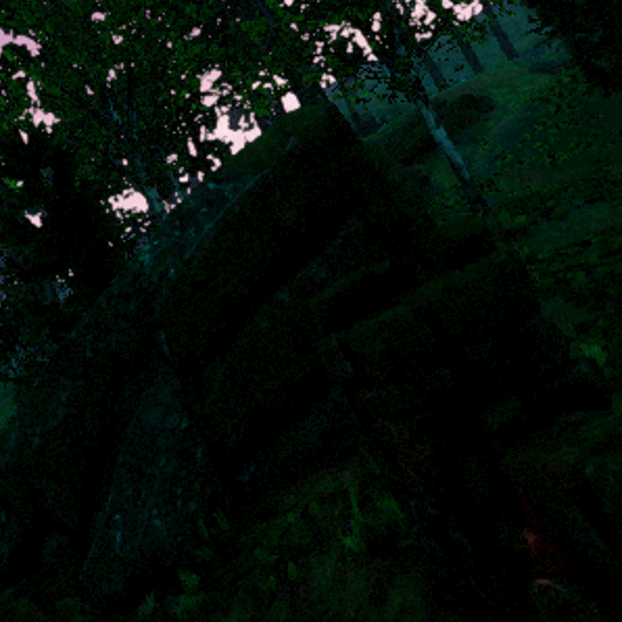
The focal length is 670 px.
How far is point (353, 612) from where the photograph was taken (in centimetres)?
554

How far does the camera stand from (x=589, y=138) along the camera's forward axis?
31.1 meters

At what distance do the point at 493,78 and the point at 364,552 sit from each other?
48658 mm

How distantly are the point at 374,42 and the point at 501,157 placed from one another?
17.2 m

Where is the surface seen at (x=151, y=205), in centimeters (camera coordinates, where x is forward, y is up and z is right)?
(2773, 459, -693)

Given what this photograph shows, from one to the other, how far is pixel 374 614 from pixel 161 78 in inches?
1381

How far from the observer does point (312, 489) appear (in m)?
8.06

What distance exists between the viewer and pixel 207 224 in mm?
8636

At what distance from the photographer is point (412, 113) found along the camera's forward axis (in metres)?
45.2

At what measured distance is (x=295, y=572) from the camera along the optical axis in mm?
6555

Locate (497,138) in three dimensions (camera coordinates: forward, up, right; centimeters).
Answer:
(3443, 898, 935)

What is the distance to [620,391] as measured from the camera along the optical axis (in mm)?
7481

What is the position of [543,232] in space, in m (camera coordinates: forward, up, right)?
(13.77, 1.66, 4.50)

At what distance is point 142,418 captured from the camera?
8588mm

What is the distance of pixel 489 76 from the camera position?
161ft
